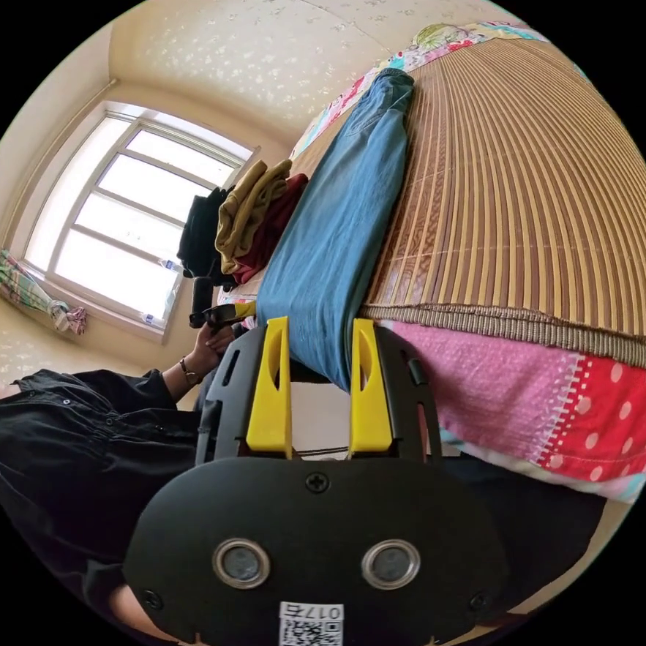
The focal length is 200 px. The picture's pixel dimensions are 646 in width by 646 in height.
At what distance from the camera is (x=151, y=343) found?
4.444 feet

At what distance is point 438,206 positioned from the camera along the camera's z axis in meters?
0.13

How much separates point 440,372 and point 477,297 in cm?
4.5

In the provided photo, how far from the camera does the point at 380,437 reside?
6.1 centimetres

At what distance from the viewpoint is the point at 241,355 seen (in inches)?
3.50

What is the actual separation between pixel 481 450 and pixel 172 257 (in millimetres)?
2043

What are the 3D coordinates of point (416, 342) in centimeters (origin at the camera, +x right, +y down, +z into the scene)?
(5.7, 1.2, 11.6)

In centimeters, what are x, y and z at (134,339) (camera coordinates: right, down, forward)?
(-159.9, 14.0, 127.8)

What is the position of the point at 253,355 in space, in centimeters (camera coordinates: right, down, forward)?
(-3.1, 1.5, 8.8)

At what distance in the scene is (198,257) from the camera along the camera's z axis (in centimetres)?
60.3

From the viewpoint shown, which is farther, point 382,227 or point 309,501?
point 382,227

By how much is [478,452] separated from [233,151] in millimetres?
2407

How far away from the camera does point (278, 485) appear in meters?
0.04

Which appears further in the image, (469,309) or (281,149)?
(281,149)

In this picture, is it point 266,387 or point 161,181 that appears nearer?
point 266,387

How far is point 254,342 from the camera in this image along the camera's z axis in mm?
95

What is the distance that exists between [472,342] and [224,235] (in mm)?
482

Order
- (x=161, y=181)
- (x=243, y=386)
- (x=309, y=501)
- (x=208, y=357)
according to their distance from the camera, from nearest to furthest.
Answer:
1. (x=309, y=501)
2. (x=243, y=386)
3. (x=208, y=357)
4. (x=161, y=181)

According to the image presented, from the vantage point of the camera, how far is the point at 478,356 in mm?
83

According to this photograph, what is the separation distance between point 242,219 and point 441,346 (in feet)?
1.47

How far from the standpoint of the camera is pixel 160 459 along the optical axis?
8.15 inches

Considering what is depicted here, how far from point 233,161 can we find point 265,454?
2.35 meters

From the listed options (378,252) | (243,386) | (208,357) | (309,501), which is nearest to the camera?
(309,501)
